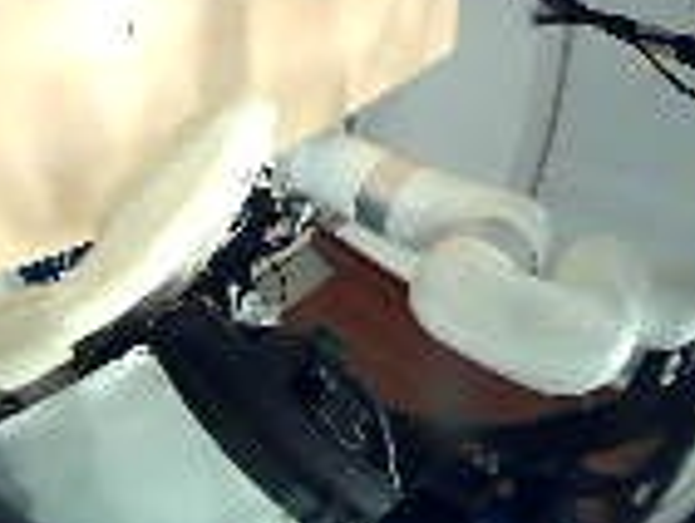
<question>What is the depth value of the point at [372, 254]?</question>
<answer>That's 183 centimetres.</answer>
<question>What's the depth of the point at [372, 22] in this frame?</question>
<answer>I'd estimate 41 centimetres.</answer>
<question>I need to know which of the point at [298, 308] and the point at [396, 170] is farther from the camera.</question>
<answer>The point at [298, 308] is further.</answer>
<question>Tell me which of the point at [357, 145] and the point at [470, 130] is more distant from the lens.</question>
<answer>The point at [470, 130] is farther.</answer>
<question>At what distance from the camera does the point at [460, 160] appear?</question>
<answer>The point at [460, 160] sits about 136 centimetres away.</answer>
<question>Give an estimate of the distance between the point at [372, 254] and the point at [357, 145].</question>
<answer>That's roughly 137 centimetres.</answer>
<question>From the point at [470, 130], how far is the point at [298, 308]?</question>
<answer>Looks like 100 centimetres.</answer>
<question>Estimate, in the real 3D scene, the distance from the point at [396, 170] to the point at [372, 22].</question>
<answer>Around 19 centimetres.</answer>
